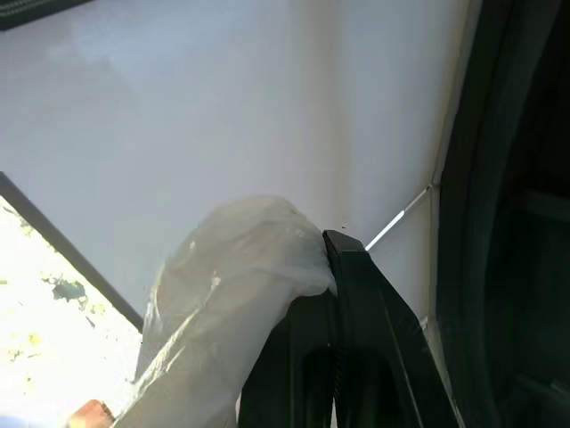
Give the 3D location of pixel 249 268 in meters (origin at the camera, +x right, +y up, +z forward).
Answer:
(-0.008, -0.012, 0.078)

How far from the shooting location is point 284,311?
0.234 feet

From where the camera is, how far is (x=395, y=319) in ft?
0.22

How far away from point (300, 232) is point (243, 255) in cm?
1.5

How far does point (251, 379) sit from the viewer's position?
2.42 inches

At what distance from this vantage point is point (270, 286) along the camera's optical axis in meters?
0.07

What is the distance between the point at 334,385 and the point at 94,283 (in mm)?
798

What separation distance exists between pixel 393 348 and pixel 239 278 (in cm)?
3.4

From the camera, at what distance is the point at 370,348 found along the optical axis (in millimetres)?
61

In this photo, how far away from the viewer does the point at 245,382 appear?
0.06 metres

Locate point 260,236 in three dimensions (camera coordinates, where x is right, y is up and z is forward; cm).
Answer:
(-0.6, -0.5, 8.8)

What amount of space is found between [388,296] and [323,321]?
0.047 ft

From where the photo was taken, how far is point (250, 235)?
88mm

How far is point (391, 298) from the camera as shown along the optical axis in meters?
0.07

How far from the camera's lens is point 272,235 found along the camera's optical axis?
8.9cm

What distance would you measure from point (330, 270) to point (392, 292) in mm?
14

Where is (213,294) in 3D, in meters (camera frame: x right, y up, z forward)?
(-0.015, -0.017, 0.074)
